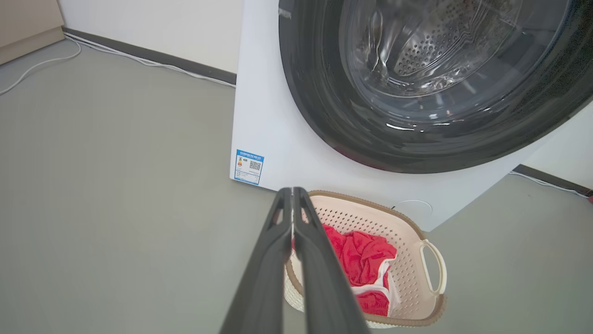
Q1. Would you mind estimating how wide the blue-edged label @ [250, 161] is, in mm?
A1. about 73 millimetres

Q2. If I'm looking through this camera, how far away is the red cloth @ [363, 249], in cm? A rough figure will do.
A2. about 53 centimetres

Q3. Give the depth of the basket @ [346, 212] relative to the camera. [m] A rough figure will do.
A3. about 0.56 metres

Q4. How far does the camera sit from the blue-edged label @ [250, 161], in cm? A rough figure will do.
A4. about 60 centimetres

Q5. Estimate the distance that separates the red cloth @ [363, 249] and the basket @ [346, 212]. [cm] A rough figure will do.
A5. about 9 centimetres

